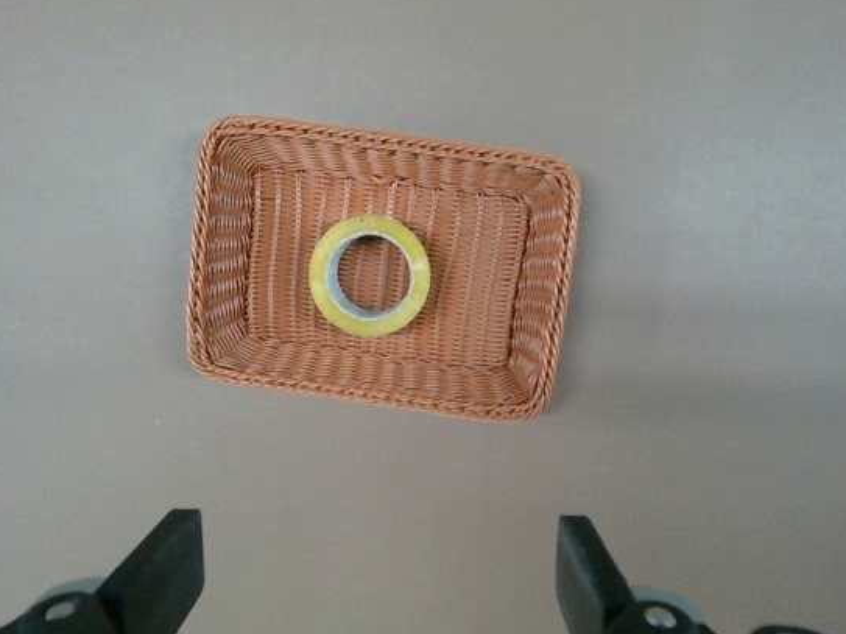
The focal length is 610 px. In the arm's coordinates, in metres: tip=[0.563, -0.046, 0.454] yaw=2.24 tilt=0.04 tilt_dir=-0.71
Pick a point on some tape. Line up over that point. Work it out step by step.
Tape: pixel (363, 321)
Spot straight below the gripper: (427, 338)
Error right in the image: about -0.059 m
Error up in the image: about 0.022 m
Image right, in the arm's axes = (cos(yaw), sin(yaw)) = (cos(2.24), sin(2.24)) = (-0.620, 0.784)
Image up, in the arm's axes = (-sin(yaw), cos(yaw)) = (-0.784, -0.620)
Move = error right * image right + error up * image up = -0.059 * (-0.620, 0.784) + 0.022 * (-0.784, -0.620) = (0.019, -0.060) m
Goal = tip + move = (0.563, -0.046) + (0.019, -0.060) = (0.582, -0.106) m
Length of the move = sqrt(0.019^2 + (-0.060)^2) = 0.063 m
Lined up to begin with (within 0.02 m)? 0.063 >= 0.02, so no
